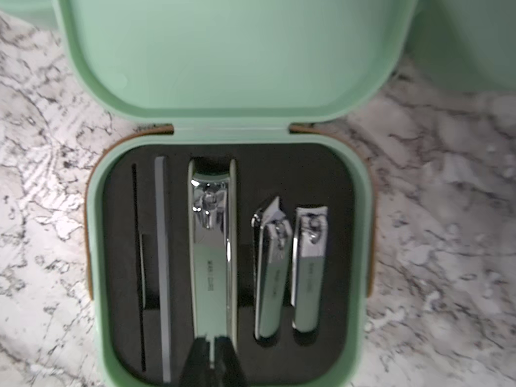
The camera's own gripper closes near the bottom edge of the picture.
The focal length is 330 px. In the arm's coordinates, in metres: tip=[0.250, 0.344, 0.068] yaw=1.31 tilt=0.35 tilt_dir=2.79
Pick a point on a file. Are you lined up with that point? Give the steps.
File: pixel (162, 268)
Going straight down, the gripper lands at: (213, 291)
Gap right in the picture ≈ -0.021 m
Gap up in the picture ≈ 0.009 m
Picture right, in the arm's axes = (cos(yaw), sin(yaw)) = (cos(1.31), sin(1.31)) = (0.258, 0.966)
Picture up, in the arm's axes = (-sin(yaw), cos(yaw)) = (-0.966, 0.258)
Move = gap right × picture right + gap up × picture up = -0.021 × (0.258, 0.966) + 0.009 × (-0.966, 0.258) = (-0.014, -0.018) m
Goal = tip + move = (0.250, 0.344) + (-0.014, -0.018) = (0.236, 0.326) m
Distance to move = √((-0.014)² + (-0.018)²) = 0.023 m
Lined up (within 0.02 m)? 0.023 ≥ 0.02, so no
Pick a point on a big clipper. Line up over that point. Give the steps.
Big clipper: pixel (210, 253)
Going straight down, the gripper lands at: (213, 291)
Gap right in the picture ≈ -0.001 m
Gap up in the picture ≈ 0.015 m
Picture right, in the arm's axes = (cos(yaw), sin(yaw)) = (cos(1.31), sin(1.31)) = (0.258, 0.966)
Picture up, in the arm's axes = (-sin(yaw), cos(yaw)) = (-0.966, 0.258)
Move = gap right × picture right + gap up × picture up = -0.001 × (0.258, 0.966) + 0.015 × (-0.966, 0.258) = (-0.015, 0.003) m
Goal = tip + move = (0.250, 0.344) + (-0.015, 0.003) = (0.235, 0.347) m
Distance to move = √((-0.015)² + 0.003²) = 0.015 m
Lined up to begin with (within 0.02 m)? 0.015 < 0.02, so yes
